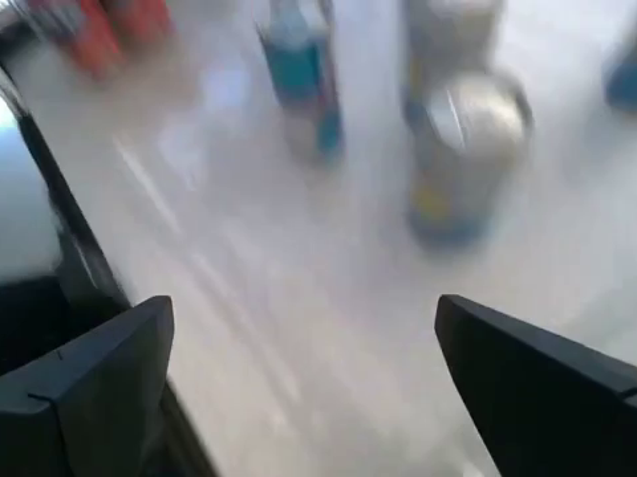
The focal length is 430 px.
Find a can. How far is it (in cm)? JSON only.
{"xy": [471, 134], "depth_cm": 23.3}
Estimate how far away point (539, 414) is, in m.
0.072
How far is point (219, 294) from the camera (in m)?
0.363
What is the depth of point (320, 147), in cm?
39.3
